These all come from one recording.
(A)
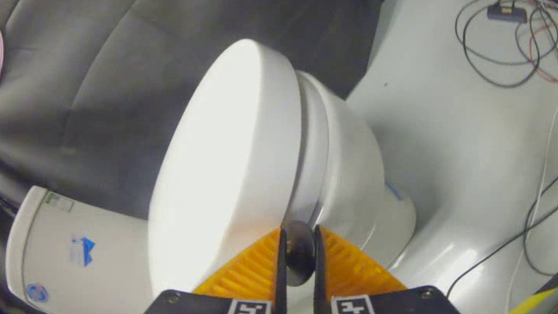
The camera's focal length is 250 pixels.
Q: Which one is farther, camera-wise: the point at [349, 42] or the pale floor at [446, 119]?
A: the point at [349, 42]
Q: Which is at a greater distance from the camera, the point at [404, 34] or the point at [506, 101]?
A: the point at [404, 34]
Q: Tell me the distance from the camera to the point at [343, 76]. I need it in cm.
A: around 75.4cm
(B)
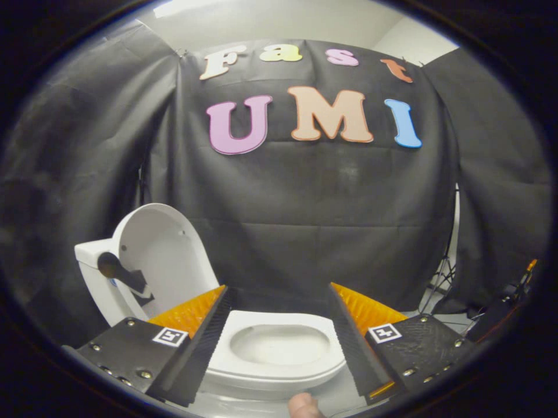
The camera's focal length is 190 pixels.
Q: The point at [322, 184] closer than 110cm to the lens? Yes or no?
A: yes
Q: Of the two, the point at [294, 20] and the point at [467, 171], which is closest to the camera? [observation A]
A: the point at [467, 171]
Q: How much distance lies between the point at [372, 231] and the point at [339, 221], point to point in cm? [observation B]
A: around 15.9cm
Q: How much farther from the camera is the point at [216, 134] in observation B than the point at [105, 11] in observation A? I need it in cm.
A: 40.1cm
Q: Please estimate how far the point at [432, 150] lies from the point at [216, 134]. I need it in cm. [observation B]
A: around 108.8cm
